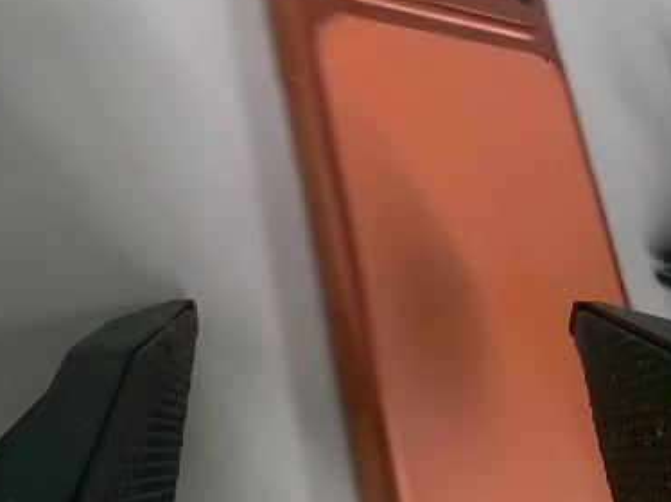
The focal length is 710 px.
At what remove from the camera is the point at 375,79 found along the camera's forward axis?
0.411 ft

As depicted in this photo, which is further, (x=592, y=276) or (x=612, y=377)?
(x=592, y=276)

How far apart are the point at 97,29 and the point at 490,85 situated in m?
0.077

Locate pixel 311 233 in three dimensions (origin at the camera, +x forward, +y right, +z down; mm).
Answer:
(118, -4, -3)

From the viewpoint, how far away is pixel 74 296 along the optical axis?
0.092 metres

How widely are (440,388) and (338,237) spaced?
30mm

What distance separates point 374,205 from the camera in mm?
118

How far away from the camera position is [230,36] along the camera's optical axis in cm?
11.9

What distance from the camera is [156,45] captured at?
11.1cm

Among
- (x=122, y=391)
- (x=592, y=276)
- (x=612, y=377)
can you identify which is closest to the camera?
(x=122, y=391)

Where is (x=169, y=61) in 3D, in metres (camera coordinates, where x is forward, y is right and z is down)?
(0.112, -0.026, -0.030)

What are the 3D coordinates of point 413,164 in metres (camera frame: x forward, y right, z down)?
(0.125, 0.014, -0.015)

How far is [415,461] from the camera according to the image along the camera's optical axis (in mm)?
109

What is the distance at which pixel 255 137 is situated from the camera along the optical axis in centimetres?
11.7

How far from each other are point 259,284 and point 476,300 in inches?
1.54

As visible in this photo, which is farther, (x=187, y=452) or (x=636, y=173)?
(x=636, y=173)

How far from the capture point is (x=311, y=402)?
109 millimetres

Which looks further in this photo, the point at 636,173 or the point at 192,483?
the point at 636,173

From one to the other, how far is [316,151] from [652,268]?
10.2 centimetres

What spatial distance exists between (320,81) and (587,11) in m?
0.104

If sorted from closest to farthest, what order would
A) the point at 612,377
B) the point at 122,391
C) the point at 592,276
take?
the point at 122,391 → the point at 612,377 → the point at 592,276

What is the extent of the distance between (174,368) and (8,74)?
1.85 inches

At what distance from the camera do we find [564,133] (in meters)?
0.154
